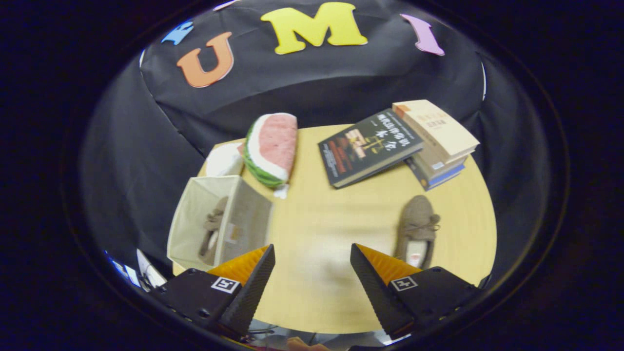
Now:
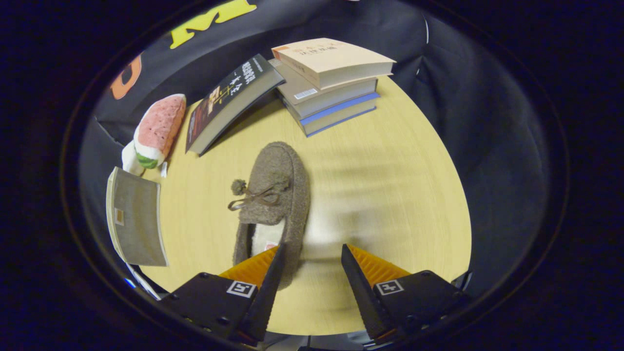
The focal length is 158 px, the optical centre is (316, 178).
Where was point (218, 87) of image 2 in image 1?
[357, 131]
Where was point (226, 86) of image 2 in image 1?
[372, 135]
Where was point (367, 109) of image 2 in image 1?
[455, 175]
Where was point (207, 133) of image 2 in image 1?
[359, 174]
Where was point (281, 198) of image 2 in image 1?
[433, 229]
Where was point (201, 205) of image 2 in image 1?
[341, 232]
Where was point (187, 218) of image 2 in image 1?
[319, 242]
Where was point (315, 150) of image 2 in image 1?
[431, 201]
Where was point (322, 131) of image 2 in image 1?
[434, 188]
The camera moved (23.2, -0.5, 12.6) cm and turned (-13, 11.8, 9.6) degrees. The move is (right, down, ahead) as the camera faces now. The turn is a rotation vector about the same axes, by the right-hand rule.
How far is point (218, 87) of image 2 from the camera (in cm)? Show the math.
Same point in image 1: (357, 131)
Lens distortion: too large to triangulate
Estimated depth ≈ 25.6 cm
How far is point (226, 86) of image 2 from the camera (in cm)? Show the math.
Same point in image 1: (372, 135)
Lens distortion: too large to triangulate
Estimated depth ≈ 23.6 cm
